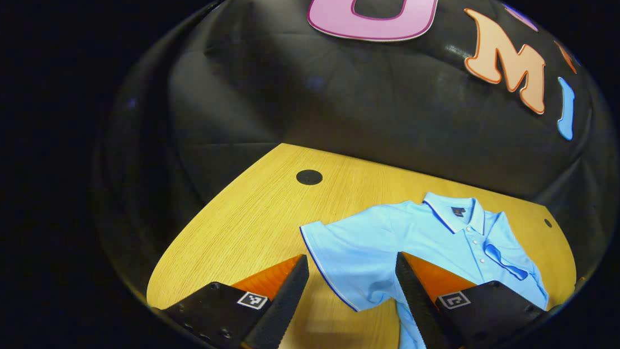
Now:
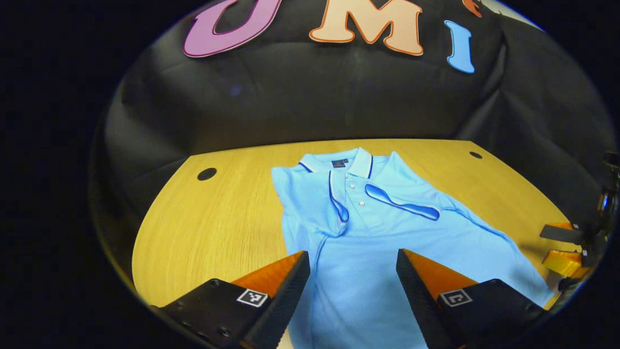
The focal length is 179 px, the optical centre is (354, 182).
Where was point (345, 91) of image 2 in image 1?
[476, 133]
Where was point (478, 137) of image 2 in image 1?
[550, 204]
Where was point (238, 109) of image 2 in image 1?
[365, 114]
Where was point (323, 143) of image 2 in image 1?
[434, 180]
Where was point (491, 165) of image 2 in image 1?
[555, 236]
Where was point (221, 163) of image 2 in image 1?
[327, 168]
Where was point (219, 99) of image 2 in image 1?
[344, 93]
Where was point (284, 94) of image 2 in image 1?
[422, 116]
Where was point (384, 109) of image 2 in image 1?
[498, 160]
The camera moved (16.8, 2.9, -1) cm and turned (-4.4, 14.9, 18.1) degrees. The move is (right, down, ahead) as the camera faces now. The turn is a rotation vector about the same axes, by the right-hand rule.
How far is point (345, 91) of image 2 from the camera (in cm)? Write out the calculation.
Match in image 1: (476, 133)
Lens distortion: too large to triangulate
Estimated depth ≈ 41.2 cm
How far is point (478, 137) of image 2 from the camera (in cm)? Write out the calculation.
Match in image 1: (550, 204)
Lens distortion: too large to triangulate
Estimated depth ≈ 66.0 cm
